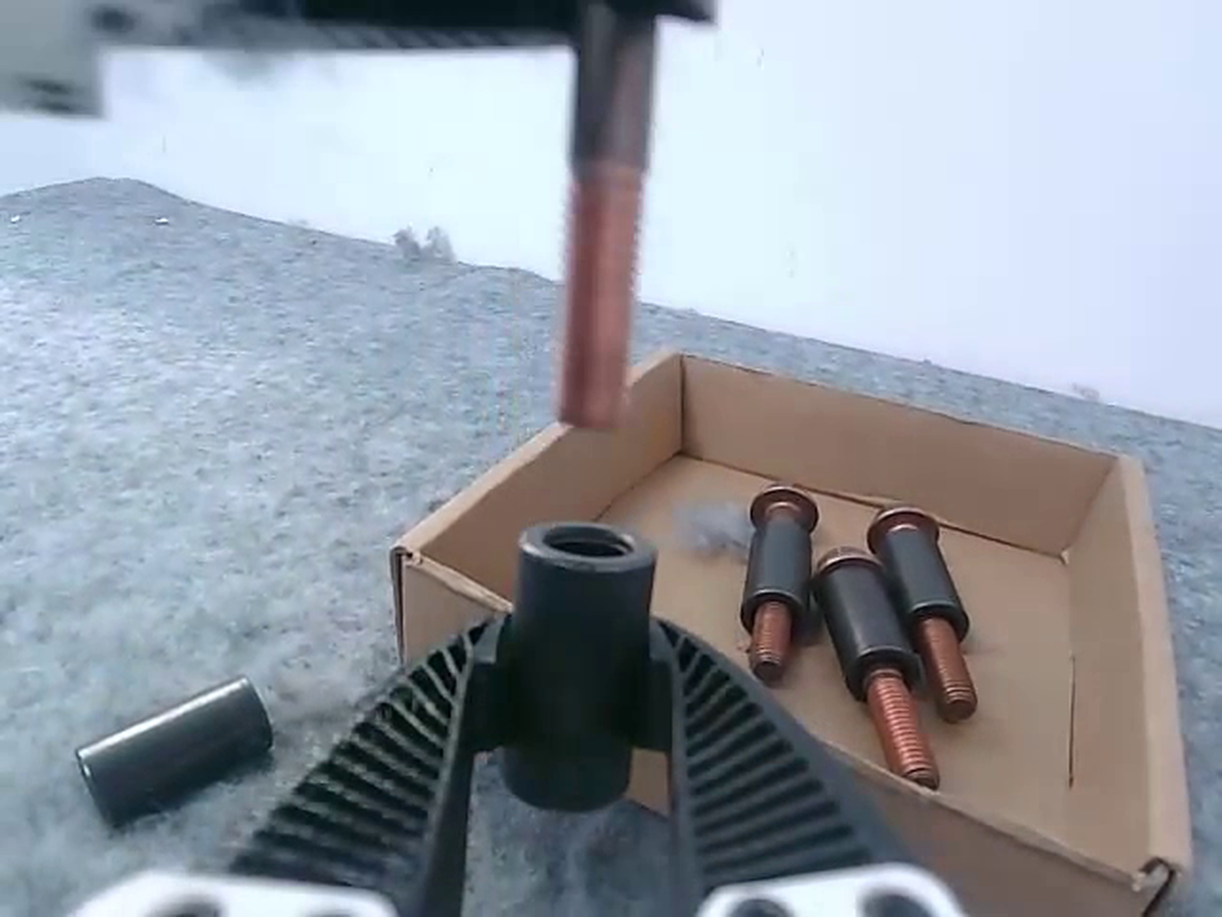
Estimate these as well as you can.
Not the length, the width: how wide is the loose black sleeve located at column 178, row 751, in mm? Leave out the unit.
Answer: 19
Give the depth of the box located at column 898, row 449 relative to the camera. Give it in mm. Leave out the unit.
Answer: 284
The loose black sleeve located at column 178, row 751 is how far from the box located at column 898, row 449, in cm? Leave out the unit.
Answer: 22.2
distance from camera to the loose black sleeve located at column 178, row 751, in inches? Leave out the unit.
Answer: 7.3
